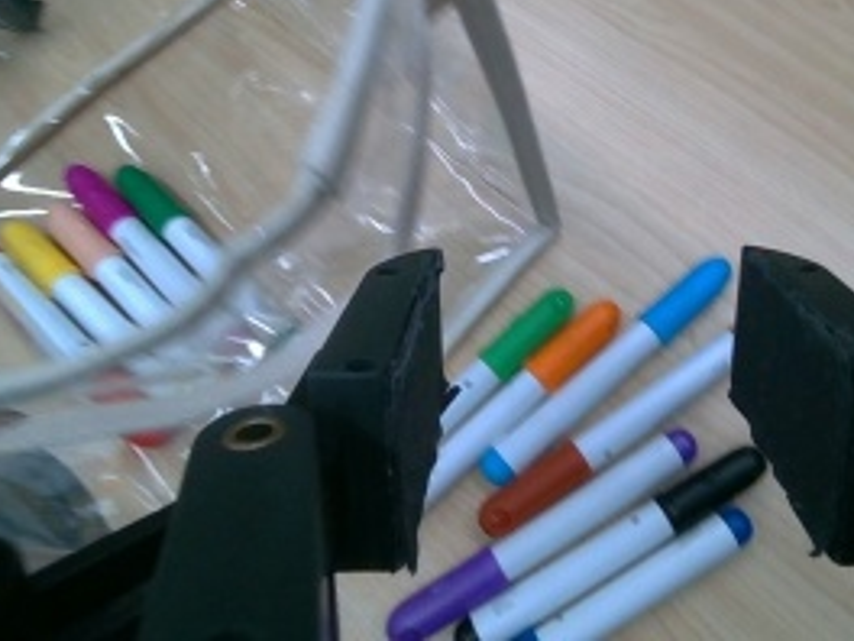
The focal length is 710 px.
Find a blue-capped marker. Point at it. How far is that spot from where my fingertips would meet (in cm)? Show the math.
Where the fingertips would meet: pixel (585, 293), depth ≈ 11.2 cm
Blue-capped marker: pixel (693, 292), depth ≈ 29.9 cm
Forward = object depth - fingertip depth = 29.9 - 11.2 = 18.7 cm
Right of the fingertips ≈ 6.1 cm
Down from the fingertips ≈ 1.1 cm
Total distance = √(forward² + right² + down²) = √(18.7² + 6.1² + 1.1²) = 19.7 cm
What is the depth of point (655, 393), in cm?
28.4
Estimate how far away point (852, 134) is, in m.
0.344
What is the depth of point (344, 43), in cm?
37.8
